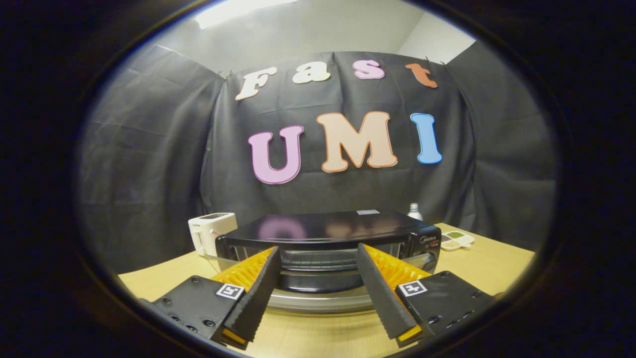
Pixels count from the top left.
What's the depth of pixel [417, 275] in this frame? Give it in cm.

The camera is 7.9 centimeters from pixel [417, 275].

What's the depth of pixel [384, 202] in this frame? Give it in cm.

The camera is 70.0 centimeters from pixel [384, 202].

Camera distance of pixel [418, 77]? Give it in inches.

25.8 inches from the camera.

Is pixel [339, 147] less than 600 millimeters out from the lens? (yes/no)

no

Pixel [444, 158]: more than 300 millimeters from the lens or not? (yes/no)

yes

